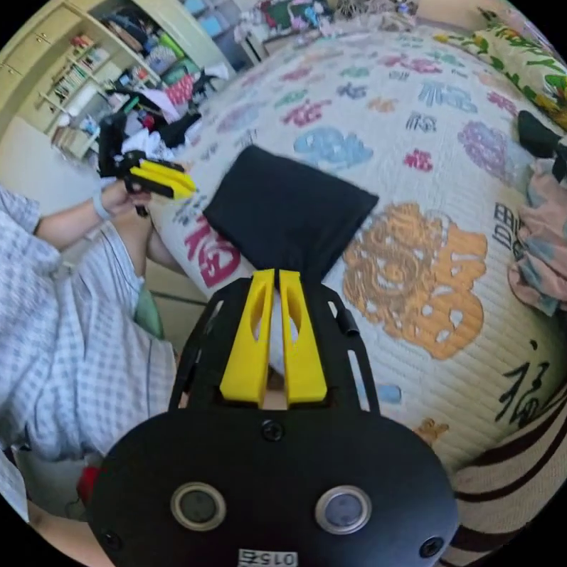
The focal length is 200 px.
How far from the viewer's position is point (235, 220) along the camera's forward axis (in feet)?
1.09

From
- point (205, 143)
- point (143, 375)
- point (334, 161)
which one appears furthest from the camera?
point (205, 143)

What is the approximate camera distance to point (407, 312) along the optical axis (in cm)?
19.7

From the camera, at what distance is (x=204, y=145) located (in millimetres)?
512

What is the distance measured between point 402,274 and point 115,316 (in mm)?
460

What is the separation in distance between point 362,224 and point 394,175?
100 millimetres

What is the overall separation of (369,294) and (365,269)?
0.03m

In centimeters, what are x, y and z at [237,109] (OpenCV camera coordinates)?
(-15.2, -59.5, 51.5)

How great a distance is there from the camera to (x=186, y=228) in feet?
1.36

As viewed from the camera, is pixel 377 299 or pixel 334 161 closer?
pixel 377 299

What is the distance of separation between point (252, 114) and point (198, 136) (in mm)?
247

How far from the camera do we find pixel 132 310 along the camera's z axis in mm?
393

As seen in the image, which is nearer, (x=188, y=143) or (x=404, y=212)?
(x=404, y=212)

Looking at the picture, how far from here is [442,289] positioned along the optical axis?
0.19m

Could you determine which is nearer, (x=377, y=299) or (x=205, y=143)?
(x=377, y=299)

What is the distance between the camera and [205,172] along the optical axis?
1.465ft

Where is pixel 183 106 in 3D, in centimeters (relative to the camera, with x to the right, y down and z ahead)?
(-65.0, -116.6, 89.4)

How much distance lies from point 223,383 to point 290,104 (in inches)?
23.78

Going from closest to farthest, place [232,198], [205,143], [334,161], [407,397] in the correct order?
[407,397] < [334,161] < [232,198] < [205,143]

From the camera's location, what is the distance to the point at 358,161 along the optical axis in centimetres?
27.3

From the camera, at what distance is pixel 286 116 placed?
384 mm

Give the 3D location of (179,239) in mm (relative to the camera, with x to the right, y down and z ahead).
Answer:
(-242, -102, 420)

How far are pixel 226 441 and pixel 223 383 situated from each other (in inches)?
0.85
